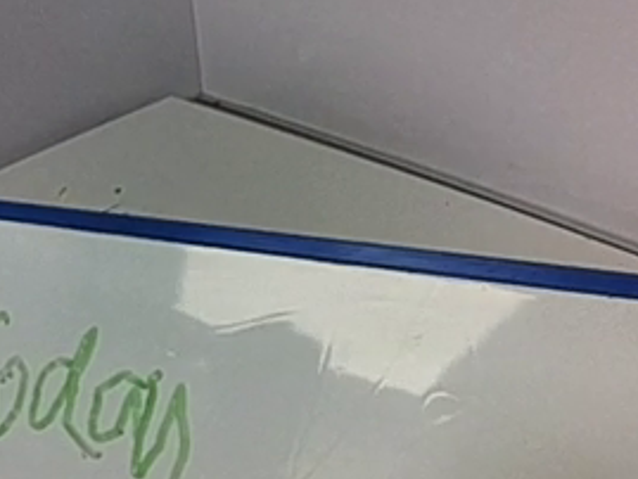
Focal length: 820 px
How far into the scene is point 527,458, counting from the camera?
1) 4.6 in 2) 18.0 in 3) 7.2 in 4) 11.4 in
3
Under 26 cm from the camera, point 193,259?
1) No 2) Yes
2
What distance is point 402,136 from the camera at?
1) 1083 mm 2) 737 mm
2
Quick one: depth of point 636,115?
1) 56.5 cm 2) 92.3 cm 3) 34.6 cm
1
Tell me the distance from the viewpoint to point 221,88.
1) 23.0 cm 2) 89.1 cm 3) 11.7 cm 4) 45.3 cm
2
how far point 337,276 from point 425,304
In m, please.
0.022 m
